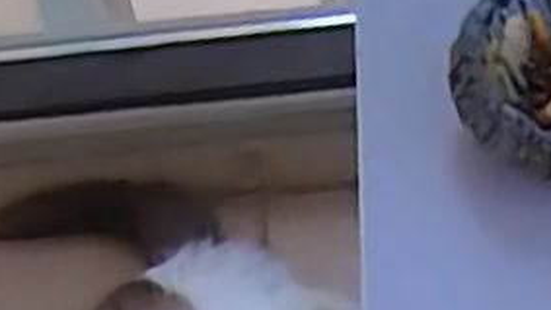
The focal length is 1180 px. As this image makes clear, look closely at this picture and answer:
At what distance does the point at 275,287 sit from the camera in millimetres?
1492

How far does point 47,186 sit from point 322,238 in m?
0.394

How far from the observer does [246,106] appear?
5.306ft

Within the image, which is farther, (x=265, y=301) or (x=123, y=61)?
(x=123, y=61)

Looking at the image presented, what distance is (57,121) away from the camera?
65.63 inches

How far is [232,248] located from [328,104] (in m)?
0.233

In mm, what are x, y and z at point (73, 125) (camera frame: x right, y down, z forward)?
(-278, -41, 1662)

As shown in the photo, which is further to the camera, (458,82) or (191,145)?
(191,145)

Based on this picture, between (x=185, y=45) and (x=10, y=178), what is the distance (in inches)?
11.84

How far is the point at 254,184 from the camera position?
167.8 centimetres

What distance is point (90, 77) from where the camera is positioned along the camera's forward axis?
65.55 inches

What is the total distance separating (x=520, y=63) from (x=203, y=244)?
893mm

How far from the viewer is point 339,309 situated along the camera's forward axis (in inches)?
58.16

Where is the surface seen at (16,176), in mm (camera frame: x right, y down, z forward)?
(-355, 28, 1669)

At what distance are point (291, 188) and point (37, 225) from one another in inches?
14.49

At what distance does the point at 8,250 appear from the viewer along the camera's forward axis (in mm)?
1698

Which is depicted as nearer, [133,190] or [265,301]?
[265,301]

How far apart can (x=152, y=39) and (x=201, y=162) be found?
185 mm

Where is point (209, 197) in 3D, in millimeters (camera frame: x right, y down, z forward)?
(-93, 60, 1697)

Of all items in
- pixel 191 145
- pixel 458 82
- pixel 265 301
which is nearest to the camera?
pixel 458 82

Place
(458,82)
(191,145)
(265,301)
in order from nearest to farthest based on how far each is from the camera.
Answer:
(458,82)
(265,301)
(191,145)

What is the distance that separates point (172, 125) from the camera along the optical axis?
1641 millimetres

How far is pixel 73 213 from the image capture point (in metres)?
1.719
